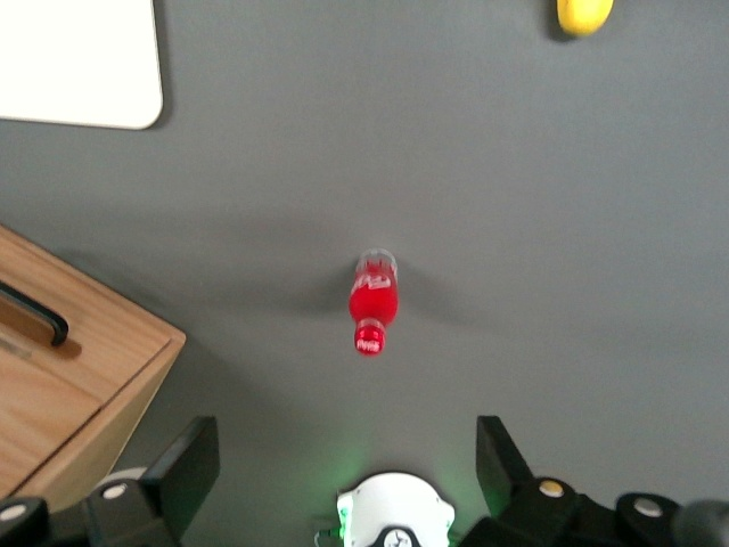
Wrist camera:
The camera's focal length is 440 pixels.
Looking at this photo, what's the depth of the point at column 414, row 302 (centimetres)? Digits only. 57.8
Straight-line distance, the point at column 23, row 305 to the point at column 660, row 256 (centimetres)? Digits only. 72.9
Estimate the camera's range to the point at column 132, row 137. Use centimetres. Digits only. 51.7
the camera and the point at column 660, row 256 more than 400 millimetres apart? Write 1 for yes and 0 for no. 1
